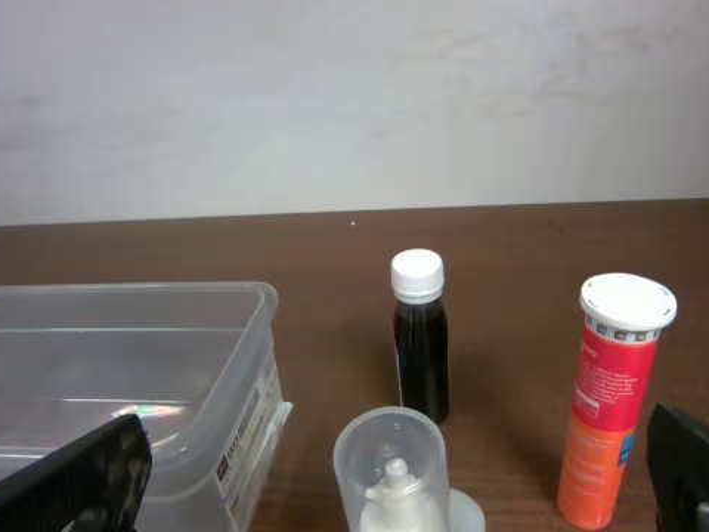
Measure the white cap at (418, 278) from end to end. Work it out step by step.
Physical size ≈ 3.2 cm
Edge pixels: (418, 249), (418, 303)
Size in pixels = 303 - 249 = 54 px
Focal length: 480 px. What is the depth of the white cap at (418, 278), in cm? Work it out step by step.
Distance = focal length × physical size / size in pixels = 480 × 3.2 / 54 = 28.4 cm
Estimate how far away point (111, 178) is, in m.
0.65
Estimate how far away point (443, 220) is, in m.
0.58
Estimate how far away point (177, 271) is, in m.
0.53
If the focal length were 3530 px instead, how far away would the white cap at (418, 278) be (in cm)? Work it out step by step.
Distance = focal length × physical size / size in pixels = 3530 × 3.2 / 54 = 209.2 cm
